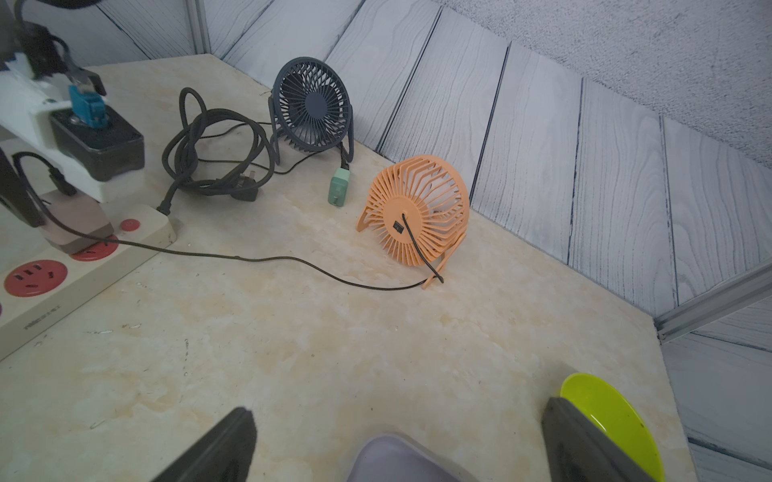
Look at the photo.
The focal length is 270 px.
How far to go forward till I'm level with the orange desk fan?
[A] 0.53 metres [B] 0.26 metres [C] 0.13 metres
[B] 0.26 metres
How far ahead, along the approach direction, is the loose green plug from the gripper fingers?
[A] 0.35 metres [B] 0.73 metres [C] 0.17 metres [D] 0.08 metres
[A] 0.35 metres
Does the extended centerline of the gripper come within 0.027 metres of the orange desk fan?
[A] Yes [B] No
[B] No
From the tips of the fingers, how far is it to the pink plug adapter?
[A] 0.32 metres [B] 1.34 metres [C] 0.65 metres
[A] 0.32 metres
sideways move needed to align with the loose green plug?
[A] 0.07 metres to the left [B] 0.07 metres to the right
[A] 0.07 metres to the left
